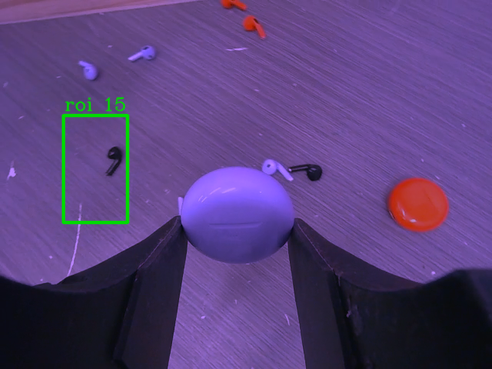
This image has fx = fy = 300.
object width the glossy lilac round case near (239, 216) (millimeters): 46
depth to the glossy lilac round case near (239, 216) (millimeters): 120
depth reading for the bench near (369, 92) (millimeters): 320
